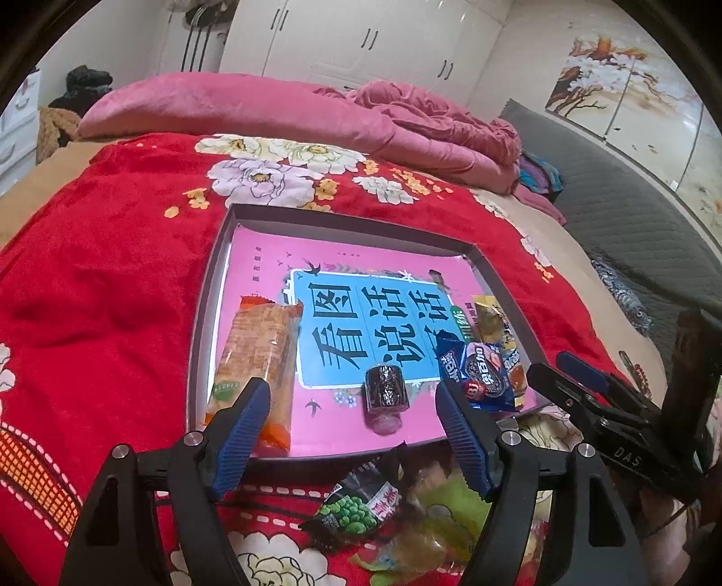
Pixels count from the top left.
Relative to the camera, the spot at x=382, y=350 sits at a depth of 8.5 inches.
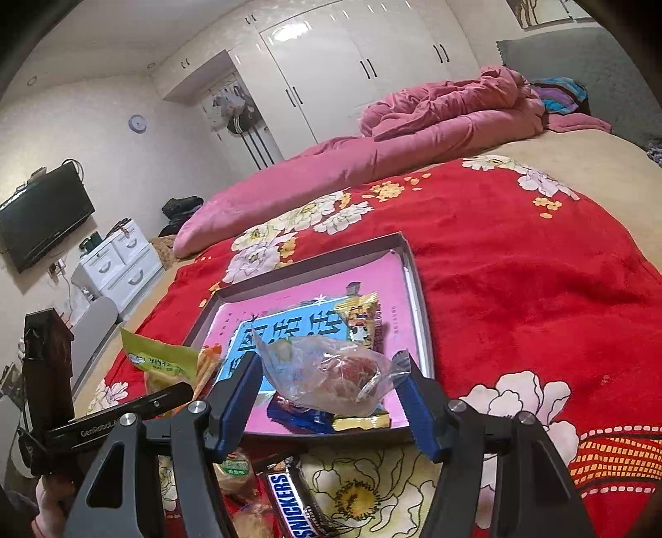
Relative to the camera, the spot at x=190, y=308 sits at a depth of 17.6 inches.
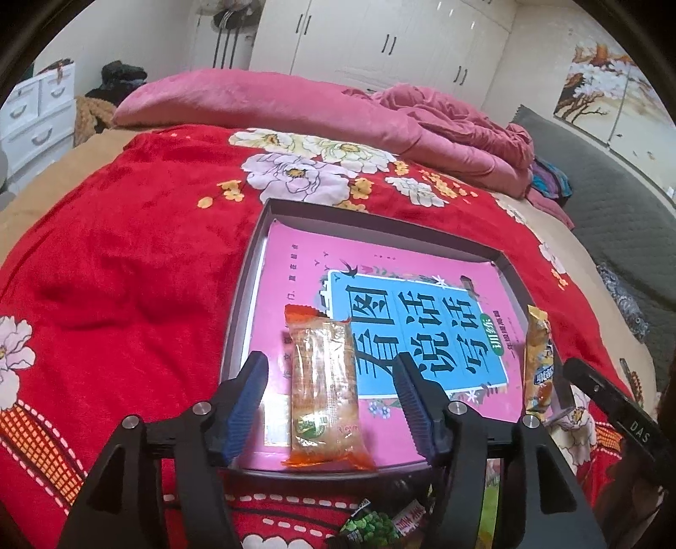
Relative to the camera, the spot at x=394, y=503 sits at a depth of 3.9 inches.
